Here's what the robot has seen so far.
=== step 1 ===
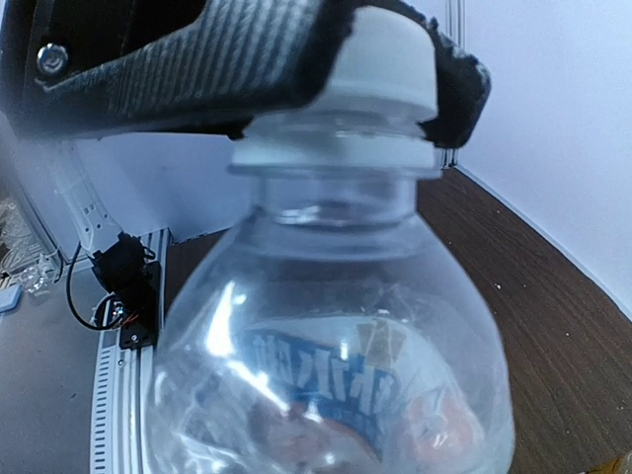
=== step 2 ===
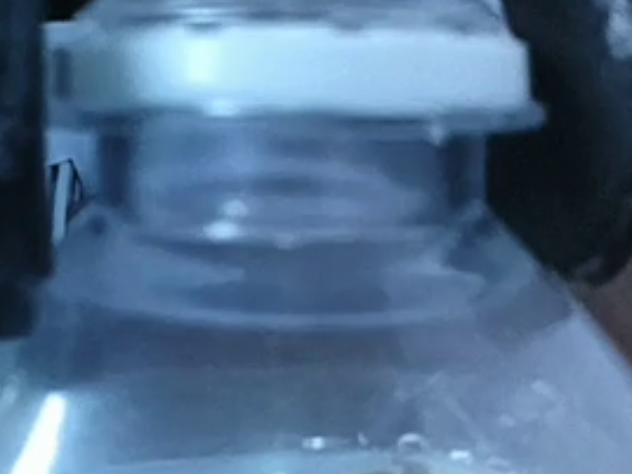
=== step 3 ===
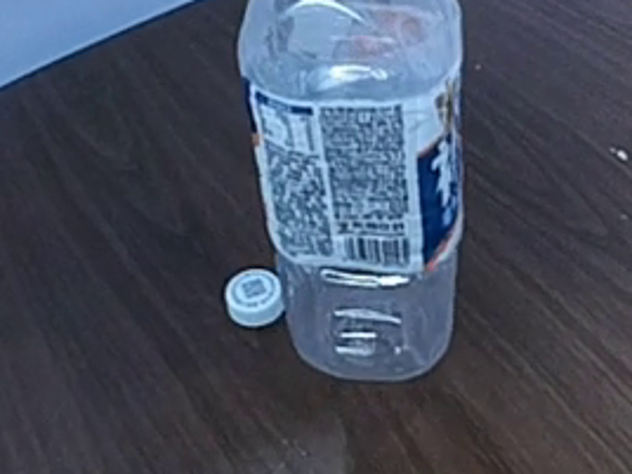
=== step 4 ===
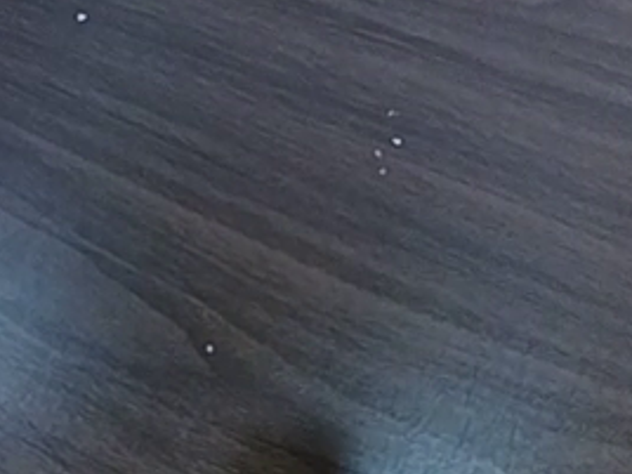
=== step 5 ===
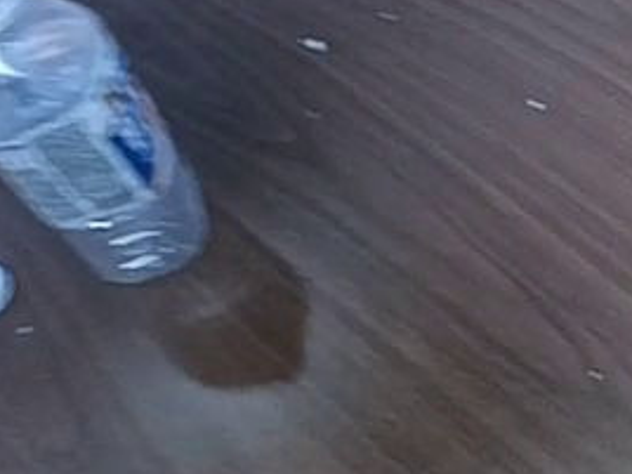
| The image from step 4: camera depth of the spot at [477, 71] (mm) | 301 |
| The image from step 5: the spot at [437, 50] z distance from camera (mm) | 454 |
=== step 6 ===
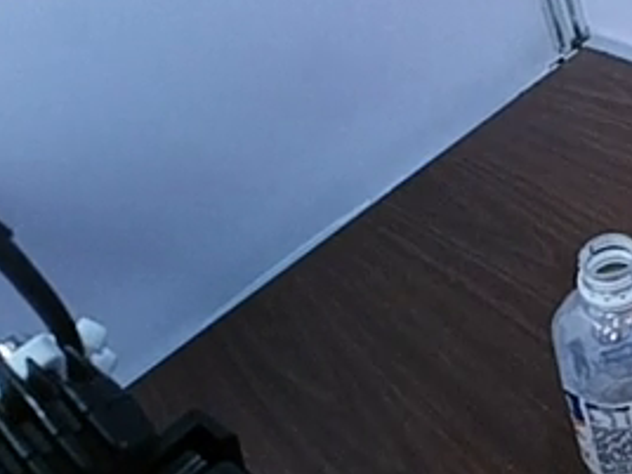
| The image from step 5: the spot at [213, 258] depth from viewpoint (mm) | 416 |
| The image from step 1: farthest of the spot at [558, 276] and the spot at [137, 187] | spot at [137, 187] |
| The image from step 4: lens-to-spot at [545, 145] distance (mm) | 289 |
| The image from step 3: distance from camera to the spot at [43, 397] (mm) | 394 |
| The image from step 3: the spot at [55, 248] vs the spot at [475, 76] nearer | spot at [55, 248] |
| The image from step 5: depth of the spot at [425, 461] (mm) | 341 |
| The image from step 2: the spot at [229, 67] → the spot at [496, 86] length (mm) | 16 |
